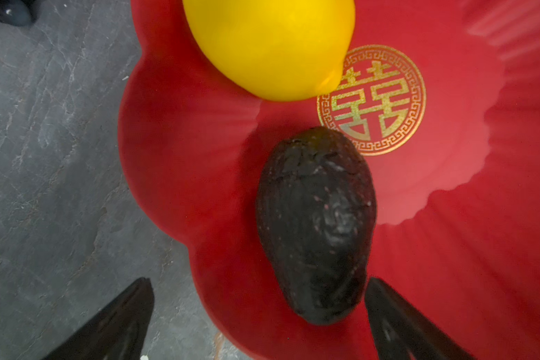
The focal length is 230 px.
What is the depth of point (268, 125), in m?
0.147
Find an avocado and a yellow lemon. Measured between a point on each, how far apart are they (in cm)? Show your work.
Avocado: pixel (316, 205), depth ≈ 9.0 cm
Yellow lemon: pixel (267, 0), depth ≈ 8.6 cm
Difference in the image plane ≈ 7.4 cm
Depth difference = 9.0 − 8.6 = 0.4 cm
Straight-line distance = √(difference in the image plane² + depth difference²) = √(7.4² + 0.4²) = 7.4 cm
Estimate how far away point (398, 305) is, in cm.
7.6
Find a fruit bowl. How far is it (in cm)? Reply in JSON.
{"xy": [461, 102], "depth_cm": 12.8}
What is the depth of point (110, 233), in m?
0.177
